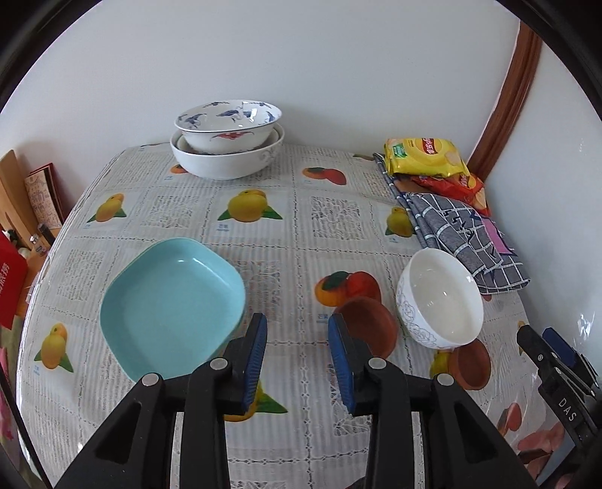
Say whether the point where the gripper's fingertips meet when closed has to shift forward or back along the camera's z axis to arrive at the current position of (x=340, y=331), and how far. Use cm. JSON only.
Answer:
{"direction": "back", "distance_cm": 3.1}

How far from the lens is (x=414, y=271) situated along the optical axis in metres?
0.243

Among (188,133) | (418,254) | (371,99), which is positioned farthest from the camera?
(371,99)

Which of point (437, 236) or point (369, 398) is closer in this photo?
point (369, 398)

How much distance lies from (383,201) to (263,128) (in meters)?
0.238

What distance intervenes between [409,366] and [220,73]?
57.4 cm

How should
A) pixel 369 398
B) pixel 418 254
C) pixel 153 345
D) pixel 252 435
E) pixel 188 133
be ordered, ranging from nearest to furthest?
pixel 369 398
pixel 252 435
pixel 153 345
pixel 418 254
pixel 188 133

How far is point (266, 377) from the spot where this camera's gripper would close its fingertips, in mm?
105

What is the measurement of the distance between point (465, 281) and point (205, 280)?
313mm

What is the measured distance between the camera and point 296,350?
0.219m

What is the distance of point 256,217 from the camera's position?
12.28 inches

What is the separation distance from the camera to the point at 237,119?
1.255ft

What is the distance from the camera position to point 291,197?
0.341m

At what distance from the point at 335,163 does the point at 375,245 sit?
8.63 inches

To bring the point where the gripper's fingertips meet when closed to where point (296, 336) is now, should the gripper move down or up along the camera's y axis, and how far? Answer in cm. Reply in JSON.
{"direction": "down", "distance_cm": 4.1}

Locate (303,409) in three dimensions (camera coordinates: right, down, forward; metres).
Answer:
(0.005, 0.137, 0.184)

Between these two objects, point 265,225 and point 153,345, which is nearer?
point 153,345

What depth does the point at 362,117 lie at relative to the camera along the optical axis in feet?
1.417

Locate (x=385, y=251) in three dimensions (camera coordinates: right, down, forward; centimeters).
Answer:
(12.7, -1.5, 31.6)

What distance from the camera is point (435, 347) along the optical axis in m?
0.199

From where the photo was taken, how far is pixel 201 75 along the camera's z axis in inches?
12.56

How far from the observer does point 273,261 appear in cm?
27.5

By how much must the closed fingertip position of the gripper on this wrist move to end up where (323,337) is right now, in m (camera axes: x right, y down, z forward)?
(0.028, 0.044, 0.100)

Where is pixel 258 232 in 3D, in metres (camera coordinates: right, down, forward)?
(-0.051, -0.038, 0.298)

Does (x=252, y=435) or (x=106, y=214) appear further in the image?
(x=106, y=214)

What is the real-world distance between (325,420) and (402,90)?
0.604 meters

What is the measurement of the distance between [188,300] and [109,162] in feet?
1.429
